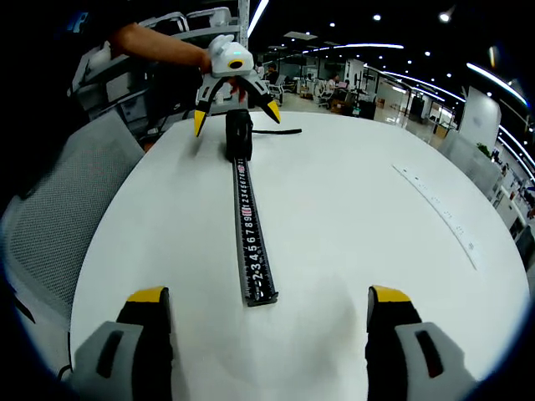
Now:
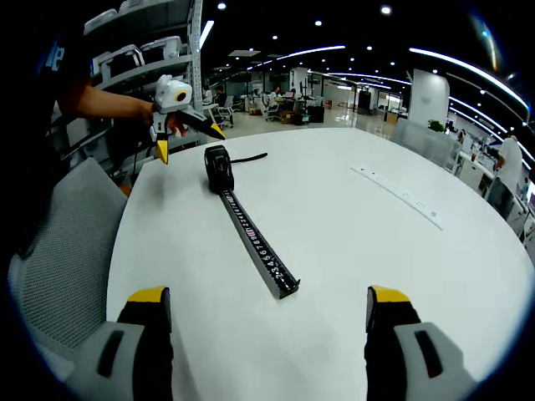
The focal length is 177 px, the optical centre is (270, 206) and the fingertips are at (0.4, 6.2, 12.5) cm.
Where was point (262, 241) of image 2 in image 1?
[255, 225]
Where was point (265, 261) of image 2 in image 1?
[248, 253]
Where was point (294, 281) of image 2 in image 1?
[272, 291]
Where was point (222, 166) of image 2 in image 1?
[239, 131]
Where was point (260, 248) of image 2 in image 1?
[249, 234]
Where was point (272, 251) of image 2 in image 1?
[261, 242]
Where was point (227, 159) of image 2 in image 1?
[248, 125]
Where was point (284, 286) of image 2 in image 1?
[258, 293]
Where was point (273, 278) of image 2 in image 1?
[248, 278]
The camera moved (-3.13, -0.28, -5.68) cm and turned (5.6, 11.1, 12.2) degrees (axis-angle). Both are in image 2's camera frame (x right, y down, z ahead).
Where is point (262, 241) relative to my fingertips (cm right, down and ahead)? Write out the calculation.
Same point in image 1: (255, 225)
Lens distortion: small
Corrected for the turn = (255, 225) rotated by (-5.6, -11.1, -12.2) degrees = (226, 250)
Parallax in x = 226 − 262 = -36 px
Pixels from centre = 226 − 270 = -44 px
Depth = (focal length × move right − pixels from centre × move ahead) ÷ parallax = (177 × (-3.13) − (-44) × (-5.68)) ÷ (-36) = (-554.01 − 249.92) ÷ (-36) = -803.93 ÷ (-36) = 22.3 cm
Right of the camera = (x − centre x) × depth ÷ focal length = (262 − 270) × 22.3 ÷ 177 = -1.0 cm
Down from the camera = (y − centre y) × depth ÷ focal length = (241 − 206) × 22.3 ÷ 177 = 4.4 cm
From the fingertips = (right, down, depth) − fingertips = (-1.0, 4.4, 22.3) − (0.4, 6.2, 12.5) = (-1.4, -1.8, 9.8) cm
Would the fingertips close on that exact spot? no
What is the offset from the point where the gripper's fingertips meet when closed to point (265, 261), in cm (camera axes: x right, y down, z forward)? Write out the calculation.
Same point in image 1: (248, 253)
Lens distortion: small
Corrected for the turn = (248, 253) rotated by (-5.6, -11.1, -12.2) degrees = (224, 282)
Parallax in x = 224 − 265 = -41 px
Pixels from centre = 224 − 270 = -46 px
Depth = (focal length × move right − pixels from centre × move ahead) ÷ parallax = (177 × (-3.13) − (-46) × (-5.68)) ÷ (-41) = (-554.01 − 261.28) ÷ (-41) = -815.29 ÷ (-41) = 19.9 cm
Right of the camera ≈ -0.6 cm
Down from the camera ≈ 6.5 cm
From the fingertips = (right, down, depth) − fingertips = (-0.6, 6.5, 19.9) − (0.4, 6.2, 12.5) = (-1.0, 0.3, 7.4) cm
Would the fingertips close on that exact spot? no
